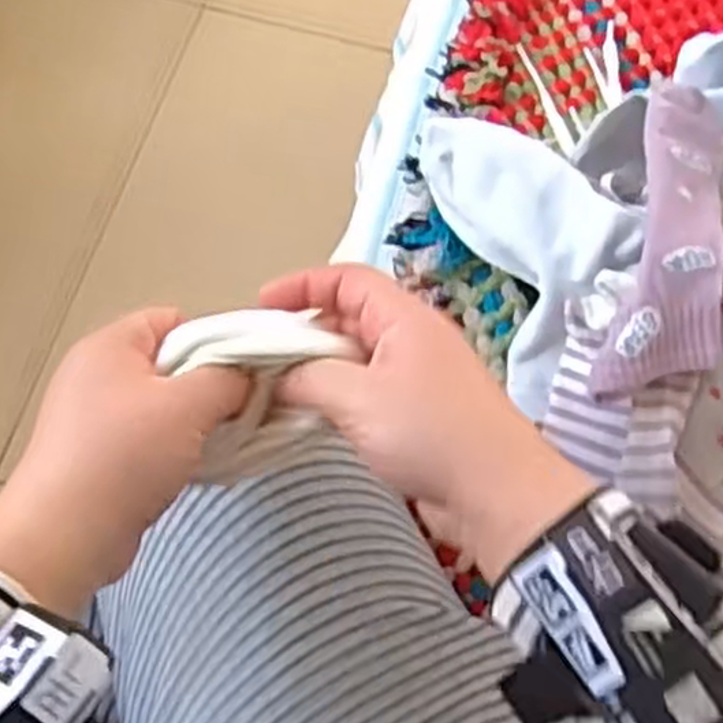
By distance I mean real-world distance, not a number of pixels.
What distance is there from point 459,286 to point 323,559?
7.72 inches

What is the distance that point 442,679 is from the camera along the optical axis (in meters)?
0.438

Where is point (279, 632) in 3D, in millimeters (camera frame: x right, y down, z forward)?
(-35, 116, 440)

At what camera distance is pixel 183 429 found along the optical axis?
0.351 m

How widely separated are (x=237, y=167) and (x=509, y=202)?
558mm

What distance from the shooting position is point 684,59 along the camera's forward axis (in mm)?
605

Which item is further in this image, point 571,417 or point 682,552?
point 571,417

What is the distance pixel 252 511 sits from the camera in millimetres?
454

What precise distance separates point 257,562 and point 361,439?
0.124 meters

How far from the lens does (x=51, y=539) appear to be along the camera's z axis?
1.058ft

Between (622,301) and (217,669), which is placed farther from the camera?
(622,301)

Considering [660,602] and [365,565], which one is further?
[365,565]

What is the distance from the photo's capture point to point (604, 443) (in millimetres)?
512

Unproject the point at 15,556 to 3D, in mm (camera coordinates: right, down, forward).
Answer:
(-108, 61, 317)

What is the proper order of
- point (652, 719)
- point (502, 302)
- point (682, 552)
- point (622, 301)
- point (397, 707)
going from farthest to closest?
point (502, 302), point (622, 301), point (397, 707), point (682, 552), point (652, 719)

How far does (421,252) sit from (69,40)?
77.0cm

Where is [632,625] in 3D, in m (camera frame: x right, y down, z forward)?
(0.071, 0.069, 0.270)

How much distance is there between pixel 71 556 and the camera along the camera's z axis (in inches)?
12.94

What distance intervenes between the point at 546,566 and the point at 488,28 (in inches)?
17.36

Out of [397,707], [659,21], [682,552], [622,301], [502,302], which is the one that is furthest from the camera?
[659,21]

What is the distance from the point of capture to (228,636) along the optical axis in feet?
1.464

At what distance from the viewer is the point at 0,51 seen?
1160 millimetres

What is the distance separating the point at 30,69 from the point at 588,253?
2.821ft
